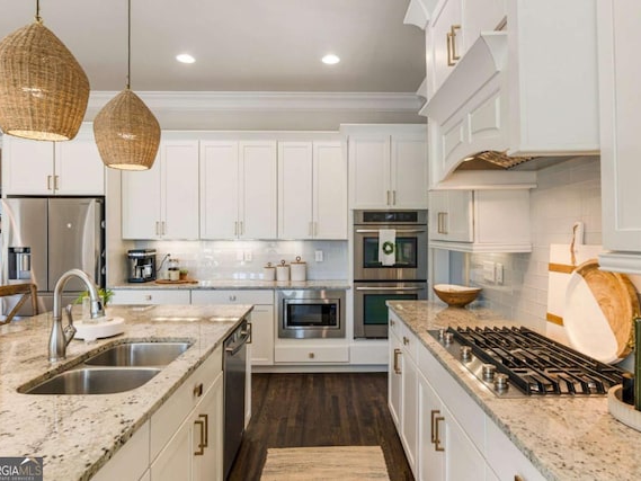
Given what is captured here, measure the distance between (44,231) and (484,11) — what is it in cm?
411

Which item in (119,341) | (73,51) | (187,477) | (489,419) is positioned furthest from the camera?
(73,51)

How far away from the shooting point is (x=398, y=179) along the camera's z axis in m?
4.07

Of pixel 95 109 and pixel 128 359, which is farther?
pixel 95 109

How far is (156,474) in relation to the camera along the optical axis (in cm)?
125

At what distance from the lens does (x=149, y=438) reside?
120 centimetres

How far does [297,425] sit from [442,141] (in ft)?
7.30

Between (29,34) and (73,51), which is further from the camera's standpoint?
(73,51)

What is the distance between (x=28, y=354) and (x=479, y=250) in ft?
7.30

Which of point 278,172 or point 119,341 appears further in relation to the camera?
point 278,172

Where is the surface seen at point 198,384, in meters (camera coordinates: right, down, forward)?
(-0.49, 0.59, 1.68)

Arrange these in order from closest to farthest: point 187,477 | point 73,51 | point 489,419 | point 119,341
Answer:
point 489,419 < point 187,477 < point 119,341 < point 73,51

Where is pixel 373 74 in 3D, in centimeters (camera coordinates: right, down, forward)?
(51, -160, 397)

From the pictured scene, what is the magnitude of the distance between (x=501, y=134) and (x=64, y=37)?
3.54 m

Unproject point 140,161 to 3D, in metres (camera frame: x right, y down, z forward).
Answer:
(-0.90, -0.39, 2.08)

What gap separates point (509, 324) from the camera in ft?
7.42

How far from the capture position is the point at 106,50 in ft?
11.6

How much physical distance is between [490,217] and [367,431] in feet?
5.56

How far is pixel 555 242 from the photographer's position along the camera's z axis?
2.02 meters

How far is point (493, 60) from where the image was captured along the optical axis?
127 cm

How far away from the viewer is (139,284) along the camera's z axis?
13.7 feet

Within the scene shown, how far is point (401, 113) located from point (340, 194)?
1.23 m

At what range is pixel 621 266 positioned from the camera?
96 cm
